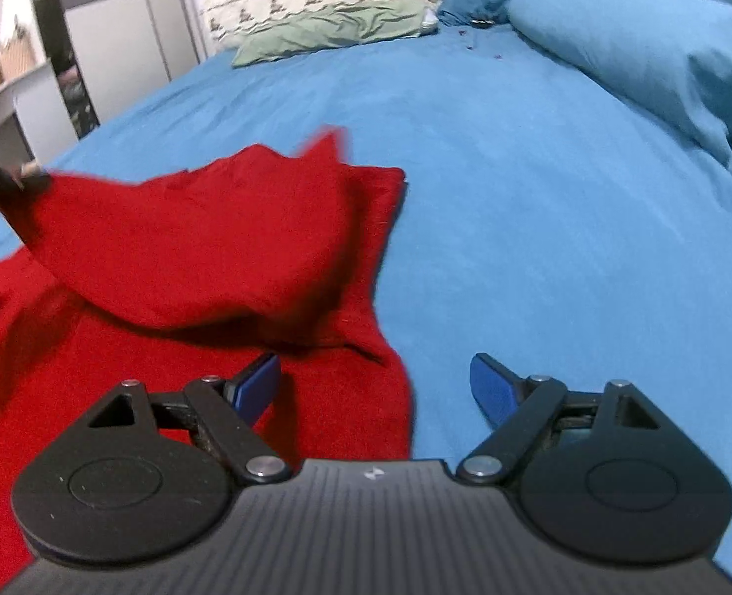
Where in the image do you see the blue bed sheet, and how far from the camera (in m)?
(541,214), 0.210 m

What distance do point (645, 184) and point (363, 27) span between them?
0.992m

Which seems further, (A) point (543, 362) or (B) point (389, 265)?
(B) point (389, 265)

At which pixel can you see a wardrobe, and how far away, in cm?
(120, 51), 96.2 cm

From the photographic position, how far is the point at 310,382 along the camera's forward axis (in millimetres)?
146

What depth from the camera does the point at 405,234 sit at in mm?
214

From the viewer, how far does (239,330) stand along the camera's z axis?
0.547ft

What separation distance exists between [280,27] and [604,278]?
1.183 m

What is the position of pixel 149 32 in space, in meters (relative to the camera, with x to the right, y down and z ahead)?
(-0.951, -1.132, 1.092)

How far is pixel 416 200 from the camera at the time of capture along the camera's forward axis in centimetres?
24.2

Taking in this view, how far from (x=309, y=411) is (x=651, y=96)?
46.4cm

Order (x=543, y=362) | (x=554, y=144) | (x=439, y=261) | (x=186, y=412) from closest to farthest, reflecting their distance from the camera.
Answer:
(x=186, y=412), (x=543, y=362), (x=439, y=261), (x=554, y=144)

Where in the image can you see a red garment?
(194, 244)

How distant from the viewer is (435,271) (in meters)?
0.184

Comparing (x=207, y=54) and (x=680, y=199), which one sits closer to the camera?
(x=680, y=199)

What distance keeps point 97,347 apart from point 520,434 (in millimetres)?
210

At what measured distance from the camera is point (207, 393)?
8.7 centimetres

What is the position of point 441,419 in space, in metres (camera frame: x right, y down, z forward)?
(0.026, 0.043, 0.123)

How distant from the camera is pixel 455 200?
237 mm

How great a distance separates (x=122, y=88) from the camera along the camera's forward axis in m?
1.030
